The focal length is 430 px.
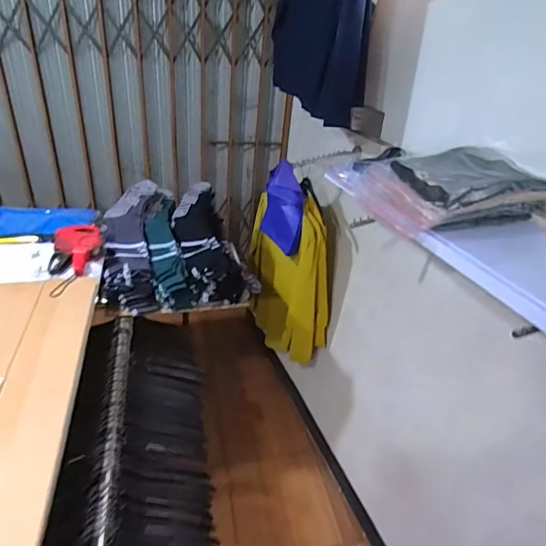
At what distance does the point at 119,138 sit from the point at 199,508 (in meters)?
1.88

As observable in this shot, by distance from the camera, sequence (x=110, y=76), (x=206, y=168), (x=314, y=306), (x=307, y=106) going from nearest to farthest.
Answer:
(x=307, y=106), (x=314, y=306), (x=110, y=76), (x=206, y=168)

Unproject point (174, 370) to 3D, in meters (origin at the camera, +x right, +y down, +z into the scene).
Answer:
(-0.281, 0.278, 1.211)

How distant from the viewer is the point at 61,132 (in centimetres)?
211.8

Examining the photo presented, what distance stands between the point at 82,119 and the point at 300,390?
1687mm

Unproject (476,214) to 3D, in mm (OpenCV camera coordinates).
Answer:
(467, -134, 978)

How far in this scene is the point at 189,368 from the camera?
125.3 cm

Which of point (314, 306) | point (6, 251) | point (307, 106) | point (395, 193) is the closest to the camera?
point (395, 193)

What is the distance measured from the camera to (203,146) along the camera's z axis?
231.2 centimetres

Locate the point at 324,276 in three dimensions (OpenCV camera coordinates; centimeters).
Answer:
(20.0, 1.5, 166.4)

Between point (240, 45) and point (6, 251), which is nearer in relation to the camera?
point (6, 251)

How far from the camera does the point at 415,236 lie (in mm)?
997

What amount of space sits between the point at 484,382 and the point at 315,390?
0.77 metres

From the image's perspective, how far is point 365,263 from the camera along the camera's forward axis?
1.62 m

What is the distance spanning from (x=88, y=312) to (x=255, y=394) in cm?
111.4

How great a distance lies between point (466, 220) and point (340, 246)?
864 millimetres

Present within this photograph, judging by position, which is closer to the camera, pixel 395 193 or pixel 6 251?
pixel 395 193

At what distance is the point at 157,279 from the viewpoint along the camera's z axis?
1.21 metres

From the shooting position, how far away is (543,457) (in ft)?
3.55

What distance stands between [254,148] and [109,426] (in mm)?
1797

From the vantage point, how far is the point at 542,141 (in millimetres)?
1085

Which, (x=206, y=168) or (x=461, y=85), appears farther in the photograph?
(x=206, y=168)

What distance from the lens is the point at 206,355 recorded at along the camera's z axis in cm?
215.9
